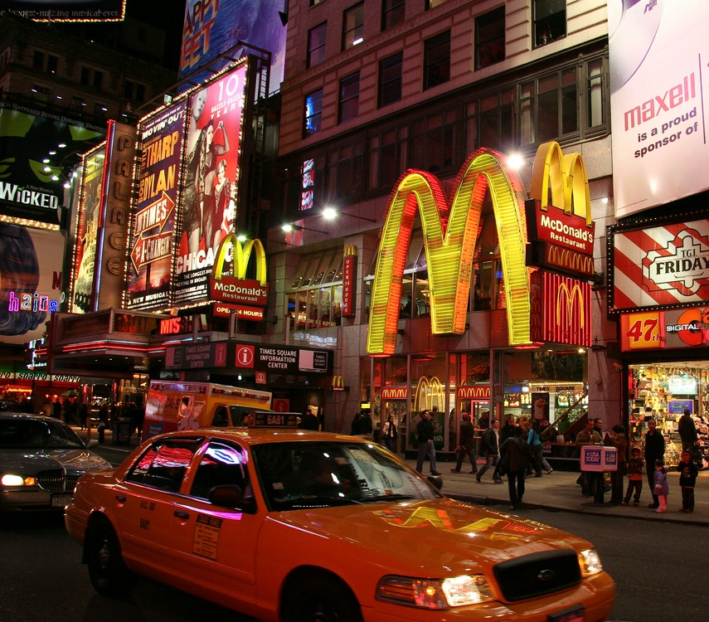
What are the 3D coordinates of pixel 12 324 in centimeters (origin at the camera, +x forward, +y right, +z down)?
(5666, -2722, 109)

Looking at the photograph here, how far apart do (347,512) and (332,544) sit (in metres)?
0.52

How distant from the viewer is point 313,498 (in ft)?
17.4

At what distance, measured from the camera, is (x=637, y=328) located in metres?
20.0

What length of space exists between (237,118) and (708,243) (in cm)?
2285

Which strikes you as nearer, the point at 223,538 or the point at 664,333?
the point at 223,538

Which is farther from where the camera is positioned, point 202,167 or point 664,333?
point 202,167

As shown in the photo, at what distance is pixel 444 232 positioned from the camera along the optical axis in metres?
23.8

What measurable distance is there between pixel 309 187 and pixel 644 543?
82.9ft

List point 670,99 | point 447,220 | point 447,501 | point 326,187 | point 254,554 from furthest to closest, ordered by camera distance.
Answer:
point 326,187, point 447,220, point 670,99, point 447,501, point 254,554

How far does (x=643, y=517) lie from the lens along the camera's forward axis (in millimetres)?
13195

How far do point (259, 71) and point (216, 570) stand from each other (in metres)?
34.2

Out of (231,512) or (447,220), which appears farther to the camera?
(447,220)

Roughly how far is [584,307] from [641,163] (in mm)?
4303

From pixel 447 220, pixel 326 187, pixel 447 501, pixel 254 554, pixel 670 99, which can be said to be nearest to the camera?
pixel 254 554

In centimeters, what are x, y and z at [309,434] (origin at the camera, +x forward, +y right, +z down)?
(611, -38, 106)

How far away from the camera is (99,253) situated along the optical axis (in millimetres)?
42125

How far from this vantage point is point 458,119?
1054 inches

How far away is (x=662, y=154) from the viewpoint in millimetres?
18781

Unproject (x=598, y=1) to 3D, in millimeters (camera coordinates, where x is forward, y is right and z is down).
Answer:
(22891, 7848, -9971)

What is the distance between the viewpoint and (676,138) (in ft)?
59.9

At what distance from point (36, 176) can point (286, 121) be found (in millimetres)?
28395

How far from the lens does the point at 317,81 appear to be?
33594 millimetres
